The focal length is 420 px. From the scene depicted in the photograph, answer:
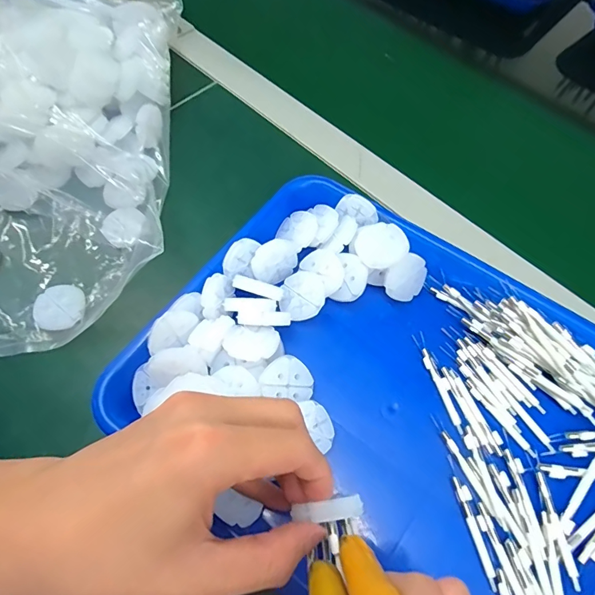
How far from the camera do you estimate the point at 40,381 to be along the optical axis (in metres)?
0.305

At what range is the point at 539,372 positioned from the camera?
0.281m

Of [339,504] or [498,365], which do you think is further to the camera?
[498,365]

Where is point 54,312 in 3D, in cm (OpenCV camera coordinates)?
(-18.3, 1.1, 31.8)

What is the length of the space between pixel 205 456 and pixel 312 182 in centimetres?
23.9

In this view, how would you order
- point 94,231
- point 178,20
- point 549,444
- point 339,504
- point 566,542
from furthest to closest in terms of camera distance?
1. point 178,20
2. point 94,231
3. point 549,444
4. point 566,542
5. point 339,504

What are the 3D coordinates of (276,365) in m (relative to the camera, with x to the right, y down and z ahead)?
(-0.014, 0.045, 0.275)

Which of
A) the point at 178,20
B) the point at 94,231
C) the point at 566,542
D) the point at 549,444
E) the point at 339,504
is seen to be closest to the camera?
the point at 339,504

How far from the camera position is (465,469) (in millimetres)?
262

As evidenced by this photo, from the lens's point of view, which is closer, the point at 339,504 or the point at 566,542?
the point at 339,504

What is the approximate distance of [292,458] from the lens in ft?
0.581

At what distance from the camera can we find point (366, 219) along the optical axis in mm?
323

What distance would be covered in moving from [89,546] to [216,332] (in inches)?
5.54

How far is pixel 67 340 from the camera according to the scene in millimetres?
310

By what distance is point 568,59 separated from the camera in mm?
521

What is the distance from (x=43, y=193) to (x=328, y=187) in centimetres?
25.3

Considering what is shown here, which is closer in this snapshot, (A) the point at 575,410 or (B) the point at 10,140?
(A) the point at 575,410

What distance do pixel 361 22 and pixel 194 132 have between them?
40.3cm

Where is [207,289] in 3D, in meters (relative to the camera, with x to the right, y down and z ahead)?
(-0.062, -0.006, 0.291)

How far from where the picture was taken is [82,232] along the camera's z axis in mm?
357

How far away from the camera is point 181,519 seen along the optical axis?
0.158m

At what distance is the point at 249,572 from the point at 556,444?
21.2 cm

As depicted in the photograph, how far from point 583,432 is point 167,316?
278mm
